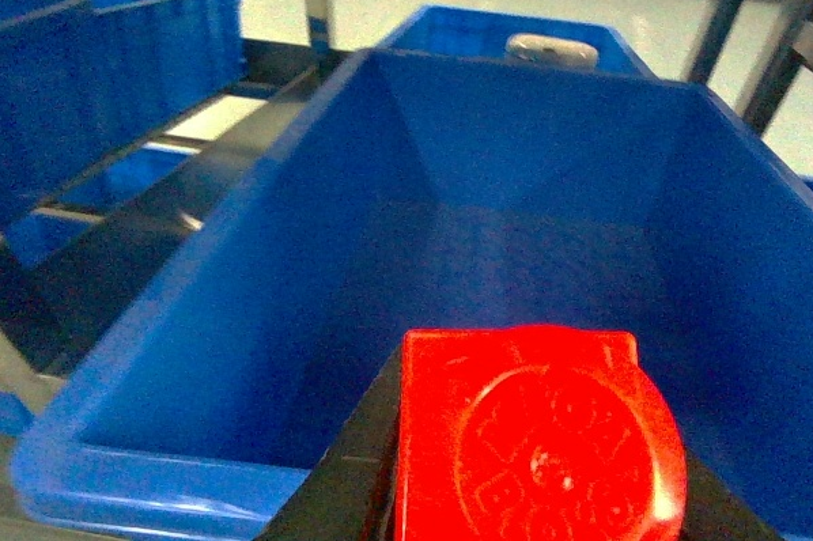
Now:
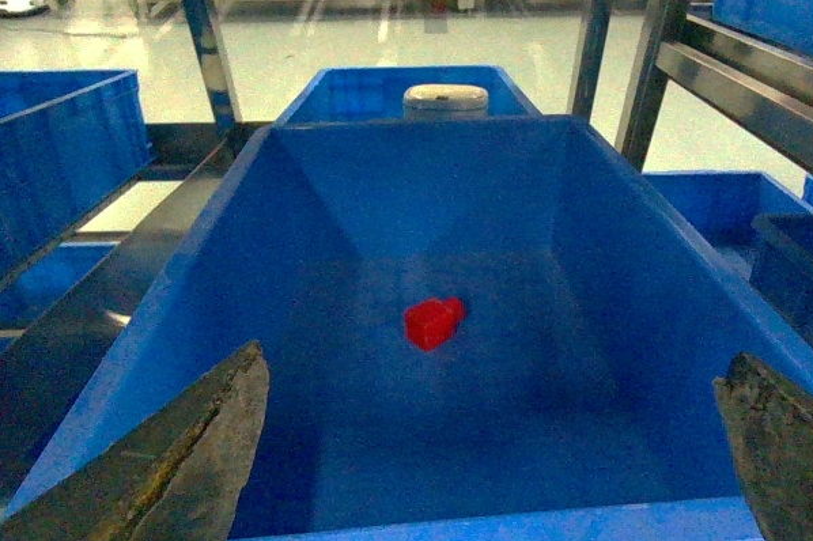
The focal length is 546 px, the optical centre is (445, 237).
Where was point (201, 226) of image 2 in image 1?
[291, 134]
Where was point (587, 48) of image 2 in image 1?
[716, 18]
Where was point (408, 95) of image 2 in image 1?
[512, 42]
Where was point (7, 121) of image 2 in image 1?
[114, 11]
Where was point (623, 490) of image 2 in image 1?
hidden
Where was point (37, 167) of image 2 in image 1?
[136, 62]
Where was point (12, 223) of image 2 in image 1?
[107, 112]
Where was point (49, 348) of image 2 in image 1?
[125, 237]
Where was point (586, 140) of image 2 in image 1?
[712, 112]
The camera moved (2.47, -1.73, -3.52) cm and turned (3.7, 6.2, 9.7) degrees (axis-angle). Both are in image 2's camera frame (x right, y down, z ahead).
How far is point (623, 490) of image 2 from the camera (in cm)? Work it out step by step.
Same point in image 1: hidden, so can't triangulate
Depth ≈ 39.3 cm
